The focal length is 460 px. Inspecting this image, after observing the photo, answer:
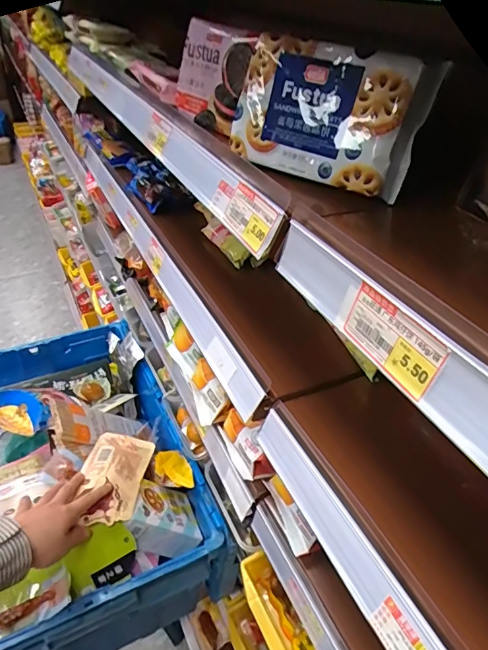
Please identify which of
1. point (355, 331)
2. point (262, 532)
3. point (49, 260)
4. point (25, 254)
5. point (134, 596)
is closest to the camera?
point (355, 331)

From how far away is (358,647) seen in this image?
465mm

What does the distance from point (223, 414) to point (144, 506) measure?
194 millimetres

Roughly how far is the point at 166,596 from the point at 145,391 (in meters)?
0.40

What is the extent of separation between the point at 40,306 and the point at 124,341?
4.592 ft

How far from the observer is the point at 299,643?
23.58 inches

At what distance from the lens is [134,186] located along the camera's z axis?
0.82 m

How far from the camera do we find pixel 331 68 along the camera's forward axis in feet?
1.21

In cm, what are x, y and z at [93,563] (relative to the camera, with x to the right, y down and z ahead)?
(-20.6, 32.7, 62.7)

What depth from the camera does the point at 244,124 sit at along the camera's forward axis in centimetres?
41.6

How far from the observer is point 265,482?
0.56 m

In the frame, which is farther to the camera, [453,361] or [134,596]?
[134,596]

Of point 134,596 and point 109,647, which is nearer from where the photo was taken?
point 134,596

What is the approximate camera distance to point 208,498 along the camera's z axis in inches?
27.70

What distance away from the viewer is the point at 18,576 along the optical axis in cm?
49.6

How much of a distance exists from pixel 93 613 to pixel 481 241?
2.093 ft

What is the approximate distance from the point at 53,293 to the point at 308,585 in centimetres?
201.1

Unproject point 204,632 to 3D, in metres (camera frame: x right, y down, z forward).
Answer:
(-0.090, 0.707, 1.053)

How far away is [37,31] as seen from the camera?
1.34 meters

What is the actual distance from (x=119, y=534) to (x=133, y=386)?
0.36 meters

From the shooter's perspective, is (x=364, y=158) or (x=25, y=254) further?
(x=25, y=254)

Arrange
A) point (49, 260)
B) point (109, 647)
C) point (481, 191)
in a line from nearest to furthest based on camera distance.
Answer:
1. point (481, 191)
2. point (109, 647)
3. point (49, 260)

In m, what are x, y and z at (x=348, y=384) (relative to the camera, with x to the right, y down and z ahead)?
(0.116, 0.066, 0.506)
